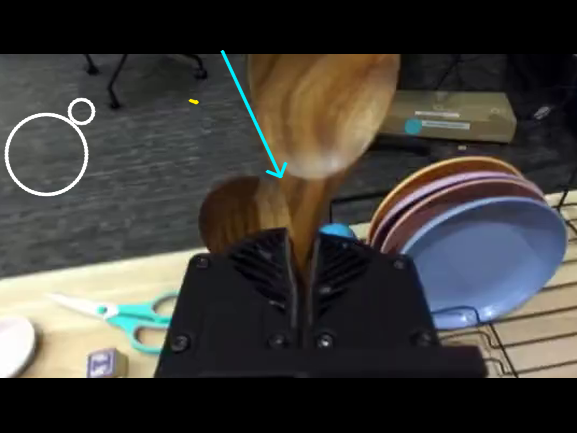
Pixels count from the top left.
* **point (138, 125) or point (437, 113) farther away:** Point (138, 125)
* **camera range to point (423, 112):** 5.8 ft
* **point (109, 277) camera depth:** 1.7 ft
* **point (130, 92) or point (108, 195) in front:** Point (108, 195)
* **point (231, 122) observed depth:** 6.6 ft
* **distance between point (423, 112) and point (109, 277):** 5.2 ft
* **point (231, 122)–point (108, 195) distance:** 2.3 ft
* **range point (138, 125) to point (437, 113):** 4.9 ft
